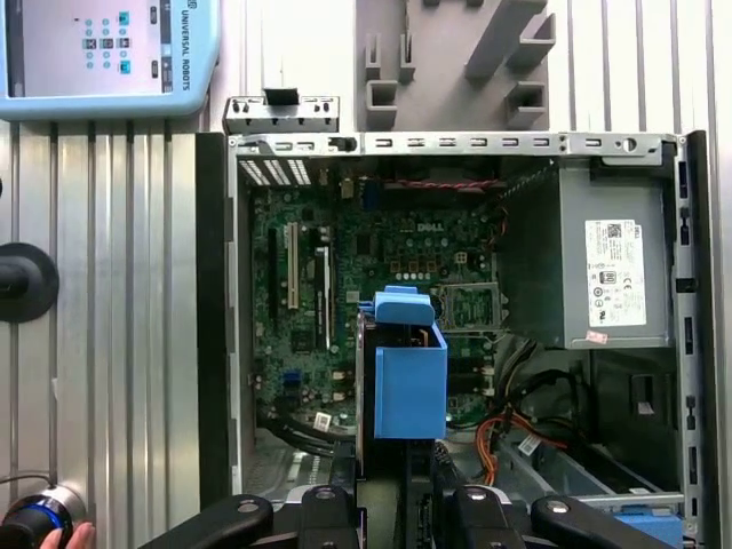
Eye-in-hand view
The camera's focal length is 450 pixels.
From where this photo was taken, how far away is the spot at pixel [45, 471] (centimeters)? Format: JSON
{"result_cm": 46.0}
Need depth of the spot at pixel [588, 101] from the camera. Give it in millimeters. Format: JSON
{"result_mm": 494}
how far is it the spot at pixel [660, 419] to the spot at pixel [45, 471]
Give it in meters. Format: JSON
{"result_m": 0.569}
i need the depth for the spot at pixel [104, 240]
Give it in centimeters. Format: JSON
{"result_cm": 47.1}
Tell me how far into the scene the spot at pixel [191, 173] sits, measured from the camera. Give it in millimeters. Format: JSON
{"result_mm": 476}
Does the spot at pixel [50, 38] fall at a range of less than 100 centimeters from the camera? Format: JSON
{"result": true}
